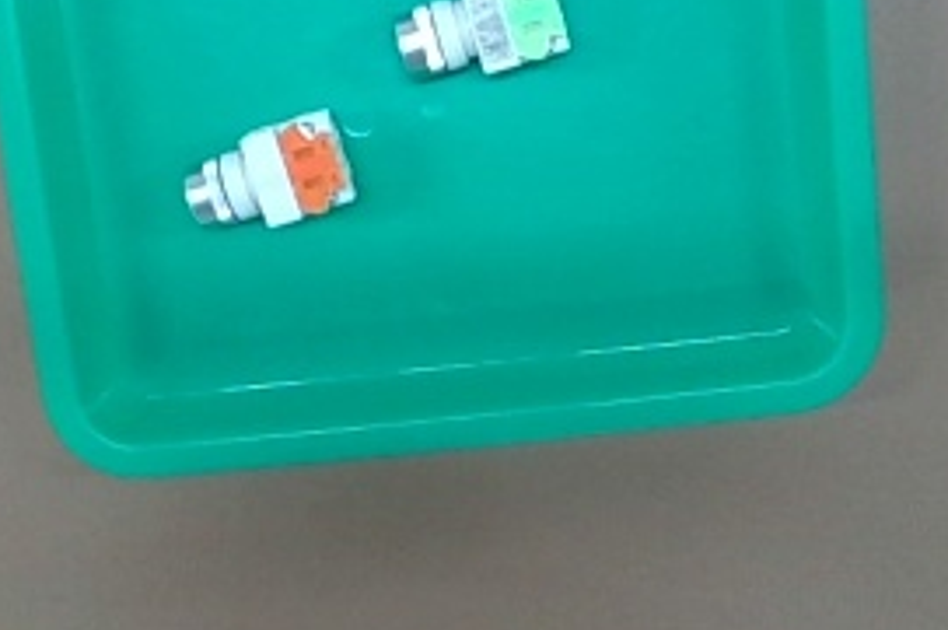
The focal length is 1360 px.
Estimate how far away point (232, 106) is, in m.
0.55
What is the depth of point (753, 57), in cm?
53.7
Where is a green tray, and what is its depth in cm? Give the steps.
Position in the image: (617, 236)
Edges: (6, 151), (864, 55)
Apparent size = sqrt((864 - 6)**2 + (151 - 55)**2) = 863 px
Physical size ~ 32.9 cm
Distance = focal length * physical size / apparent size = 1360 * 32.9 / 863 = 51.8 cm
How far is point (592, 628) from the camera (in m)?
0.57
